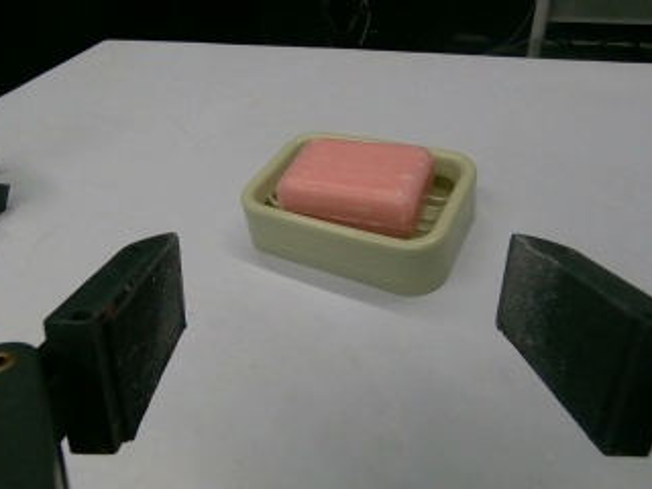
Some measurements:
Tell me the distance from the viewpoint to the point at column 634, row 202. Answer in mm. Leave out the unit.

252

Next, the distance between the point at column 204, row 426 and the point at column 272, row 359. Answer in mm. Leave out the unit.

43

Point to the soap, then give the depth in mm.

column 357, row 184, 229 mm

